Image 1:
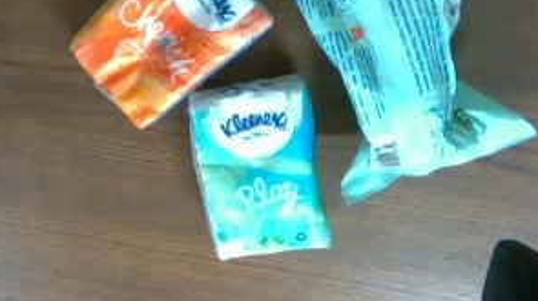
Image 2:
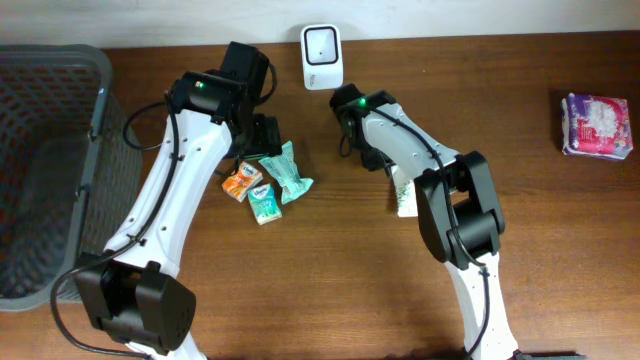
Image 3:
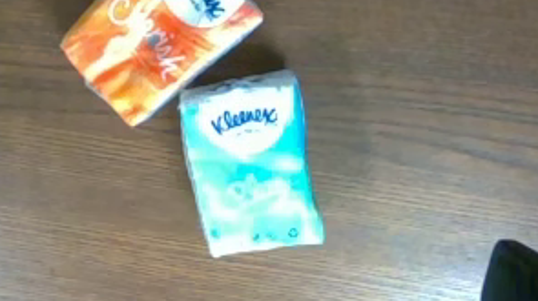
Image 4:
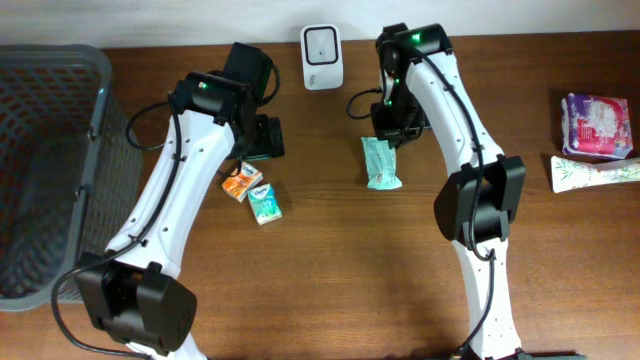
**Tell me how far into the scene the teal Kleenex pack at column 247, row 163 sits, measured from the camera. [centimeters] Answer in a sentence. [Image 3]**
The camera's distance to the teal Kleenex pack at column 247, row 163 comes out to 25 centimetres.

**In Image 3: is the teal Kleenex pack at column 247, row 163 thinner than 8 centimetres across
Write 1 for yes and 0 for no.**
1

